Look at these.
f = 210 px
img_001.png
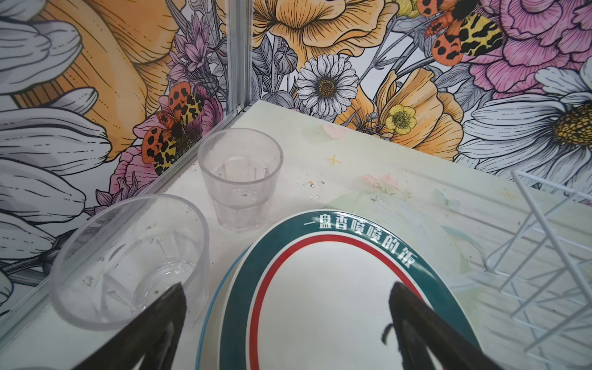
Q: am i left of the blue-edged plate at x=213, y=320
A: no
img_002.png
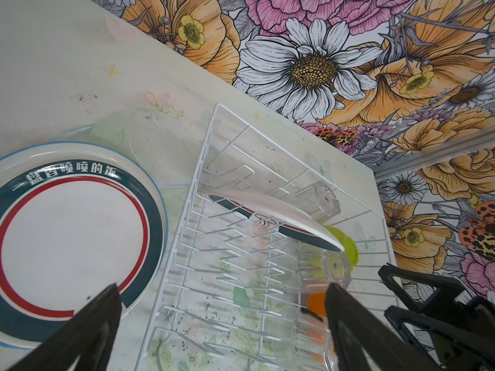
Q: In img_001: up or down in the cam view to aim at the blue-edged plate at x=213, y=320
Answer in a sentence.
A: To face the blue-edged plate at x=213, y=320 head-on, the arm should shift in its camera frame down.
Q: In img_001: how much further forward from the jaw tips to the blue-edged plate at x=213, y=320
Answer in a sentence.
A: Counting only the direction the gripper points, the blue-edged plate at x=213, y=320 is ahead of the jaw tips by 3.3cm.
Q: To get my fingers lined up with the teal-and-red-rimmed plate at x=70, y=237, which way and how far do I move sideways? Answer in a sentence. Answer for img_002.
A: The off-center distance of the teal-and-red-rimmed plate at x=70, y=237 from the gripper centerline is 17.5cm to the left.
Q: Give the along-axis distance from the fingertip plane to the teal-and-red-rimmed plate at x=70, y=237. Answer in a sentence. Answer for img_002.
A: Measured along the approach axis, the fingertips are short of the teal-and-red-rimmed plate at x=70, y=237 by 12.7cm.
